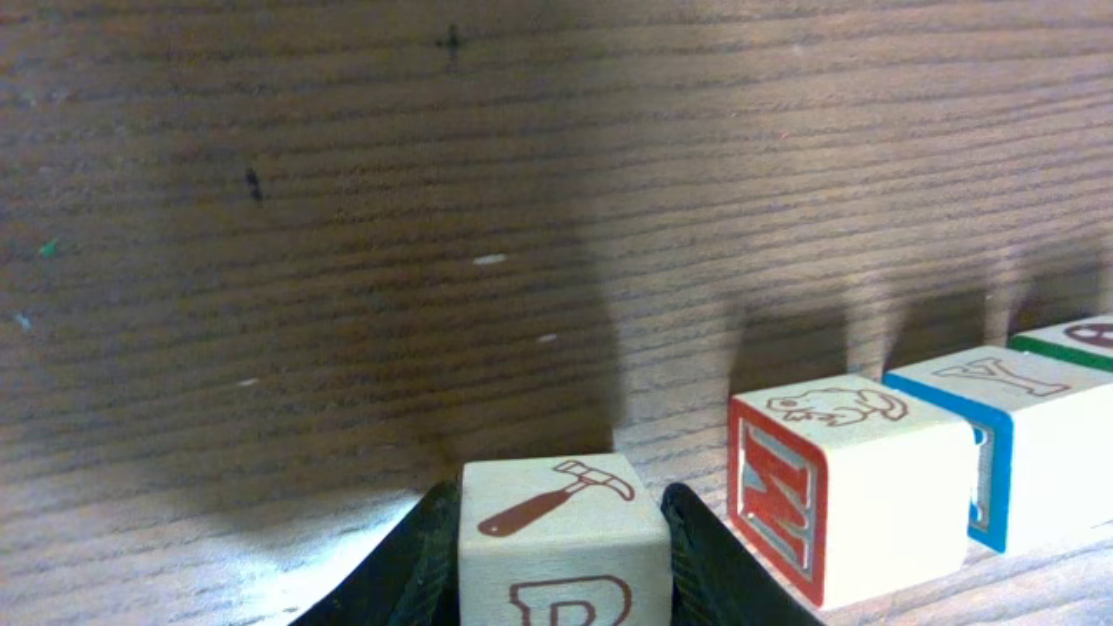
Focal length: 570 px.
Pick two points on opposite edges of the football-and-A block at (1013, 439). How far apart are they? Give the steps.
Real span ≈ 4.1 cm
Edges: (989, 346), (1040, 541)
Span in the image = √((1040 − 989)² + (541 − 346)²) = 202 px
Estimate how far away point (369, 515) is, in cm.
10.1
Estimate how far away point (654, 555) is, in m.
0.077
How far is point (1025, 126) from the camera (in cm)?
12.3
